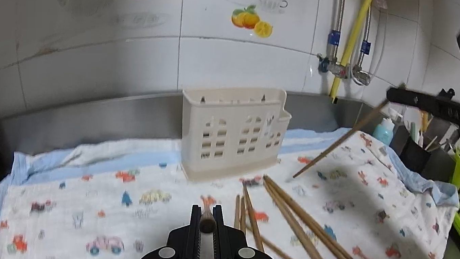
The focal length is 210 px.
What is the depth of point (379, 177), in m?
0.404
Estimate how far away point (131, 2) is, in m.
0.273
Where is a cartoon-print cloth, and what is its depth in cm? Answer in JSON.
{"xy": [56, 230], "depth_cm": 23.6}
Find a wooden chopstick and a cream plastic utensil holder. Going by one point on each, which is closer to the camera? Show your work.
Wooden chopstick: pixel (313, 253), depth ≈ 24.5 cm
Cream plastic utensil holder: pixel (234, 131), depth ≈ 31.6 cm
Comparison: 24.5 < 31.6
Closer to the camera: wooden chopstick
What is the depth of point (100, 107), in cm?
34.1
